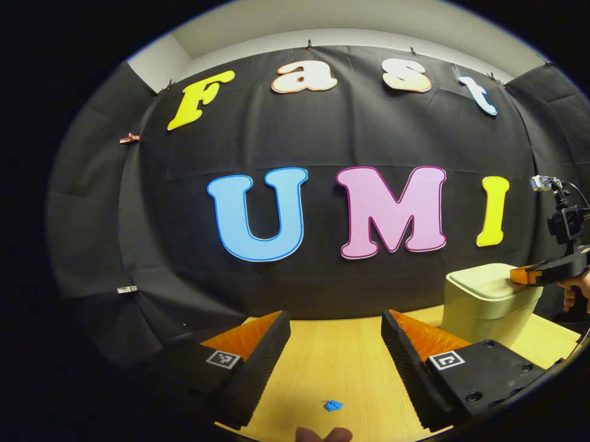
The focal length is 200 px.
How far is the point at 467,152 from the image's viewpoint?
1.527 ft

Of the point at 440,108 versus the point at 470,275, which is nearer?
the point at 470,275

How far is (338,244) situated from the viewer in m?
0.568

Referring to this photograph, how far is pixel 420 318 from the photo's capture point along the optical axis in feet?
1.693

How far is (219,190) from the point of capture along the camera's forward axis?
0.606 meters

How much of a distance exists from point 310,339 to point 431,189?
0.689m

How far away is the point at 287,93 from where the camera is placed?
1.888 feet

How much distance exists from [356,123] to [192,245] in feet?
2.371

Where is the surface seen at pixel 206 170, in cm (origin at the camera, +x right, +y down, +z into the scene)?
(-31.6, -19.7, 61.9)

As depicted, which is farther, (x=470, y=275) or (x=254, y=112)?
(x=254, y=112)

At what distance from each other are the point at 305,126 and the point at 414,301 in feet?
2.597

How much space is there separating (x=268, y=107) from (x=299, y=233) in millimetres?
511

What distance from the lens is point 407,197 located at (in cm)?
51.7

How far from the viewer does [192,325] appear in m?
0.667

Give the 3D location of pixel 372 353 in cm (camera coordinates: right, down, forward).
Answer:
(20.0, 44.1, 41.8)

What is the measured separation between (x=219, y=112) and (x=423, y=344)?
860 millimetres

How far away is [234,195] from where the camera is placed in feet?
1.961

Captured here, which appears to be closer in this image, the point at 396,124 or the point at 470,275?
the point at 470,275

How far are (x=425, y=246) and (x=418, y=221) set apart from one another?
0.099m

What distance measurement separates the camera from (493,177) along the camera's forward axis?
1.450 ft

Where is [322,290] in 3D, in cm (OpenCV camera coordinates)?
(8.7, 26.6, 61.8)
